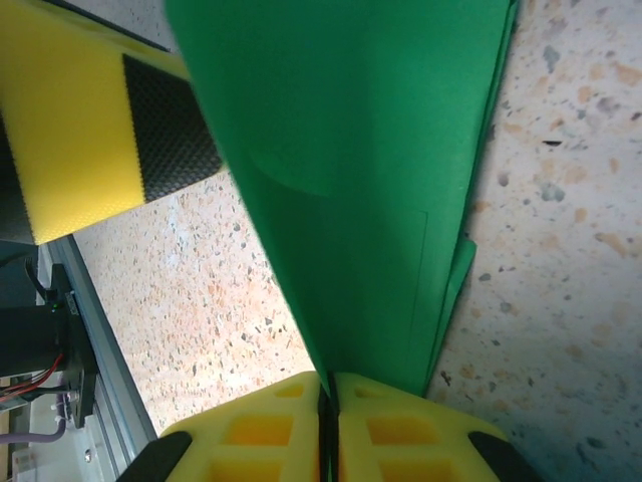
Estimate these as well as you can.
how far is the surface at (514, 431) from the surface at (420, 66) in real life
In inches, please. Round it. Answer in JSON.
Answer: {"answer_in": 3}
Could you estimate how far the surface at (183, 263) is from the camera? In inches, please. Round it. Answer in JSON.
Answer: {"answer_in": 7}
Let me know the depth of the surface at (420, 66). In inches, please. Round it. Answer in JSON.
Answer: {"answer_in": 3}
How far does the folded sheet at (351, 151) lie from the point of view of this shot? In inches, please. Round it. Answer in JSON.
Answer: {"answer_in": 4}
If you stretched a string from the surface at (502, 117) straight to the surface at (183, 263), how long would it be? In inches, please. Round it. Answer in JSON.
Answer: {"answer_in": 6}
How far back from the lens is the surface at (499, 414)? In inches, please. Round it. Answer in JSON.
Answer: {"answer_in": 3}
